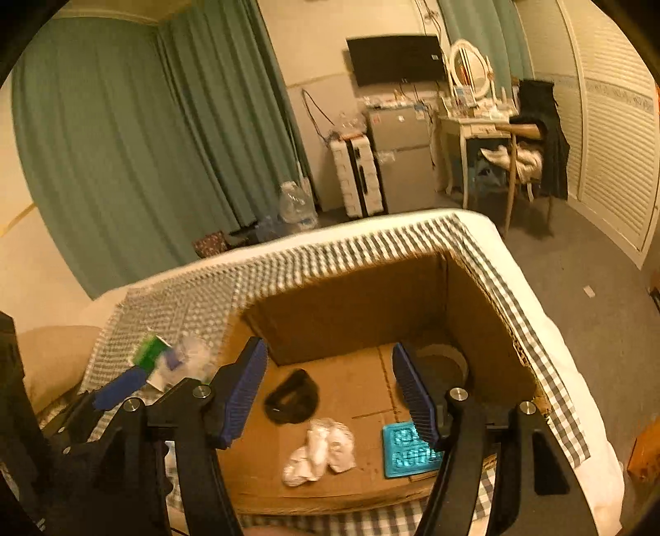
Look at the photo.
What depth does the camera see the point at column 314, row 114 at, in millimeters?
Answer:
approximately 1717 mm
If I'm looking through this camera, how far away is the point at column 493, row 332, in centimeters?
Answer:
approximately 19.2 cm
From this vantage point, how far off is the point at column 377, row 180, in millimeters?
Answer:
approximately 1661 mm
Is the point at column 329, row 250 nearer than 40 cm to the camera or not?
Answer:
nope
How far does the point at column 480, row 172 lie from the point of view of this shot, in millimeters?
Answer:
approximately 1261 mm
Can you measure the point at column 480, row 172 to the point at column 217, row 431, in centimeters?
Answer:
approximately 167.6 cm
